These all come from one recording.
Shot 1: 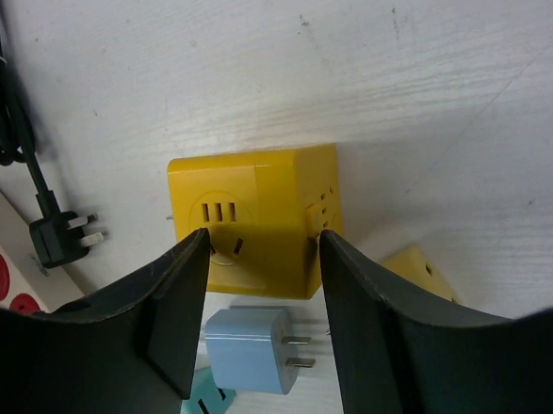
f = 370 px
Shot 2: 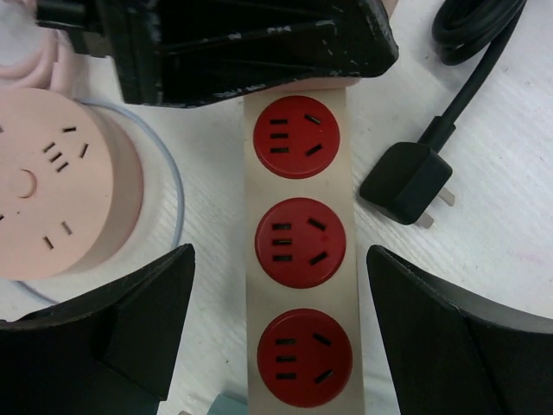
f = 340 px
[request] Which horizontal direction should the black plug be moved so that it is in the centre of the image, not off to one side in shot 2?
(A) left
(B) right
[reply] A
